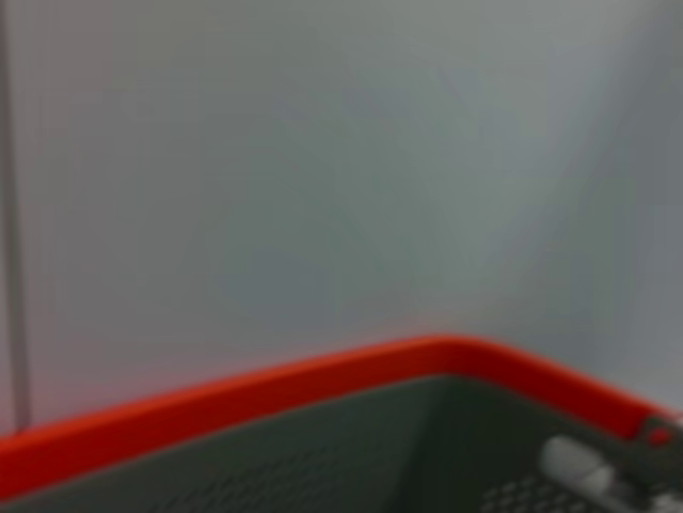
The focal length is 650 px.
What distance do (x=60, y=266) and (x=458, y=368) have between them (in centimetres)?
24.8

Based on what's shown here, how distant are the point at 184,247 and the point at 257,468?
0.409 feet

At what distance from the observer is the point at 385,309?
375 millimetres

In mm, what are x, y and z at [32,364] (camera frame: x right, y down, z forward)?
(-119, 41, 258)

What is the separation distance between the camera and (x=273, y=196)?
0.992ft

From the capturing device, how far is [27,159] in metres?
0.23

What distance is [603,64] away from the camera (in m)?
0.44

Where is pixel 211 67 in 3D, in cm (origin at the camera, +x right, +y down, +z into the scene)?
(-5.0, -7.8, 26.4)

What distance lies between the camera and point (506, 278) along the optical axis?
0.44 m

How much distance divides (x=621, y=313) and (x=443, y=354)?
24.6cm

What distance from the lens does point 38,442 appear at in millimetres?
255

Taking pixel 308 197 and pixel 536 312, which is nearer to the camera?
pixel 308 197

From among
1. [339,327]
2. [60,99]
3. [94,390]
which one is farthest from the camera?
[339,327]

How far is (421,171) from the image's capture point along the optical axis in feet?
1.18

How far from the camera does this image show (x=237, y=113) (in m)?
0.28

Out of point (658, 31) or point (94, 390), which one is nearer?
point (94, 390)

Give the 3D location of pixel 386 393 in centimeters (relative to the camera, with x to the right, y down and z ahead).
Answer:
(3.0, 7.7, 38.0)

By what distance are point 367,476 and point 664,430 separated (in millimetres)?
165

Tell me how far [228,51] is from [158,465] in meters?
0.18

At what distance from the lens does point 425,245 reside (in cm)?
37.9

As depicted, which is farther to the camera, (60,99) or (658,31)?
(658,31)

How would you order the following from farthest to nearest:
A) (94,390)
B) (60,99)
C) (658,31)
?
(658,31)
(94,390)
(60,99)

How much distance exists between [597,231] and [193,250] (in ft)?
1.10
